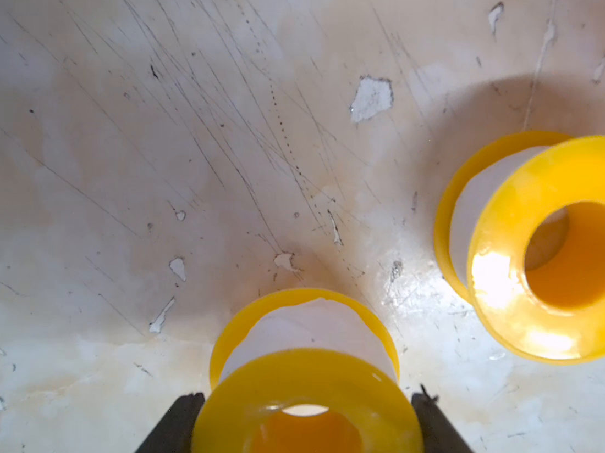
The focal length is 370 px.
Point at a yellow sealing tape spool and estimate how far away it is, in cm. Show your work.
Location: (567, 311)
Endpoints: (552, 362), (570, 139)
Size in the image = sqrt((570 - 552)^2 + (362 - 139)^2) = 224 px
Physical size: about 5.5 cm
Depth = focal length * physical size / size in the image = 370 * 5.5 / 224 = 9.1 cm
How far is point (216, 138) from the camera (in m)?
0.111
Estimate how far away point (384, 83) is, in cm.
10.7
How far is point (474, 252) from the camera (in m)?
0.091
